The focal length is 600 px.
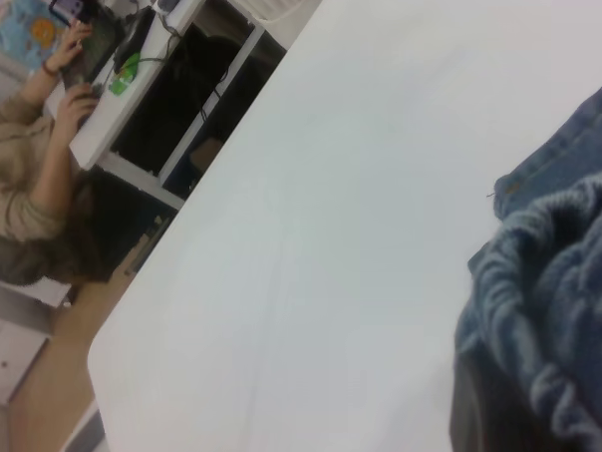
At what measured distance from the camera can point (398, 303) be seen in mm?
412

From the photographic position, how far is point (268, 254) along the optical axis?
0.536 meters

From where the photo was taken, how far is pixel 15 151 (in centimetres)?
177.3

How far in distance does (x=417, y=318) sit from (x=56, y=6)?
6.550 feet

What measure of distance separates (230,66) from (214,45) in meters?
0.062

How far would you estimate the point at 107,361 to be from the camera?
26.47 inches

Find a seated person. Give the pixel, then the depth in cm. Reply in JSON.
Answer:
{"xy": [37, 207], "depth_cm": 164.0}

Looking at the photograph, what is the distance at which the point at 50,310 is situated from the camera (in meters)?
2.992

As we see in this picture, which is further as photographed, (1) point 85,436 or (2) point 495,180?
(1) point 85,436

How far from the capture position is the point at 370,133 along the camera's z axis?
51.1 cm

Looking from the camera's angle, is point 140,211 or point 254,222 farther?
point 140,211

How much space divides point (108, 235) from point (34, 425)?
121.1 cm

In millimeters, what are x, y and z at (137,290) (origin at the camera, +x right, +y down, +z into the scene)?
(-188, 74, 692)

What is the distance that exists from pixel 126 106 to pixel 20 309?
182.3 cm

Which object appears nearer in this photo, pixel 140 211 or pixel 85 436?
pixel 85 436

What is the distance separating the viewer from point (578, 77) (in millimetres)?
400

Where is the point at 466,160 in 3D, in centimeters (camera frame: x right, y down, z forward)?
(11.6, -4.6, 42.7)

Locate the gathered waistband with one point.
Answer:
(565, 316)

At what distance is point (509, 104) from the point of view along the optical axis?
425 mm
